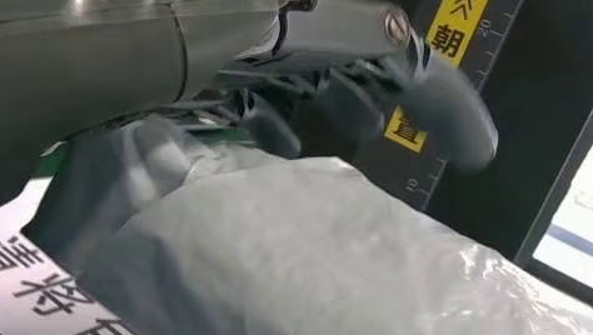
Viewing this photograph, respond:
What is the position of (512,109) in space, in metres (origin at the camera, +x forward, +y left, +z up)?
(0.241, -0.100, 0.027)

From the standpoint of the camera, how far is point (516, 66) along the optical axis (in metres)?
0.239

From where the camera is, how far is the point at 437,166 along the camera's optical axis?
259mm

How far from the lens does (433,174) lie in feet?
0.854

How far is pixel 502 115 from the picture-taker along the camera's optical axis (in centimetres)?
24.3

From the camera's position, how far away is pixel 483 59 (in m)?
0.246

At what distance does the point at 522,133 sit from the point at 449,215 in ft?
0.171

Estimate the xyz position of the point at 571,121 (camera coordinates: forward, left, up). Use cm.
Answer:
(22.8, -12.2, 2.1)

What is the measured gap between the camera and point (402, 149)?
0.879 ft

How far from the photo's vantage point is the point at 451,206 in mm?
256

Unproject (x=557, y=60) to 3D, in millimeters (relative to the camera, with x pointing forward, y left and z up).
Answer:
(230, -116, 48)

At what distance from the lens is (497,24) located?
24.3cm

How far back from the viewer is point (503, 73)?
0.242 metres
